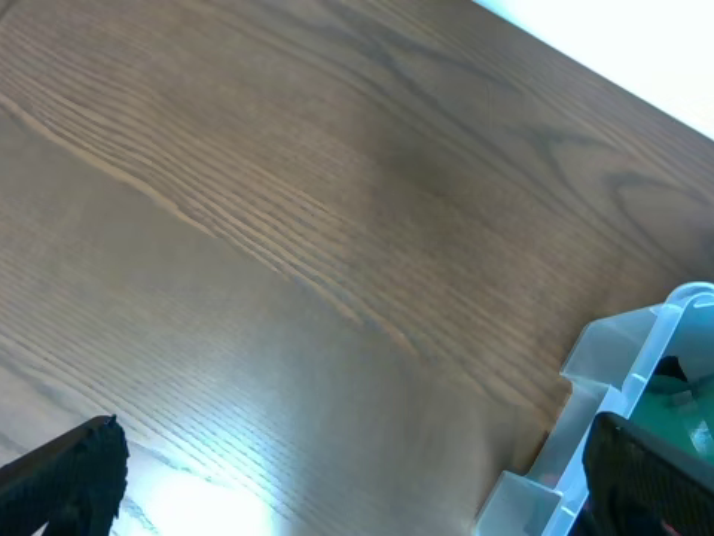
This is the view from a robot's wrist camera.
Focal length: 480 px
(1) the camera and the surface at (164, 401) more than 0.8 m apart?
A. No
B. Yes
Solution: A
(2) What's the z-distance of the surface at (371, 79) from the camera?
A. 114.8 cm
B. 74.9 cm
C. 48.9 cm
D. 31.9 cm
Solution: C
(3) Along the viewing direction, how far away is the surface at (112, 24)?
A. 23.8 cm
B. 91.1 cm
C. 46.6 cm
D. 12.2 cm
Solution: C
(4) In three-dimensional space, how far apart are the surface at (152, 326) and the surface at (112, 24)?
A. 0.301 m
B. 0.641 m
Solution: A
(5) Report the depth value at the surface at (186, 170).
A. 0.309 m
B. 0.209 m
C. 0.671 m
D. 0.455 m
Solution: D
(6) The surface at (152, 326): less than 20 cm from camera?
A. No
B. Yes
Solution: A
